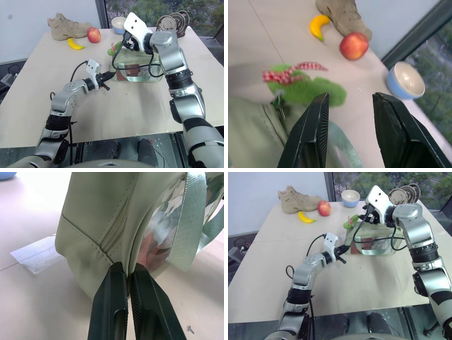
When you look at this photo, can you tell me which of the two, the surface at (388, 87) or the surface at (382, 105), is positioned farther away from the camera that took it?
Answer:
The surface at (388, 87)
When you look at this photo, can you tell me which of the two, the surface at (369, 59) or the surface at (362, 76), is positioned farther away from the camera that took it?
Answer:
The surface at (369, 59)
When you look at this photo, can you tell me which of the two, the surface at (337, 16) or the surface at (382, 144), is positioned farther away from the camera that took it?
Answer:
The surface at (337, 16)
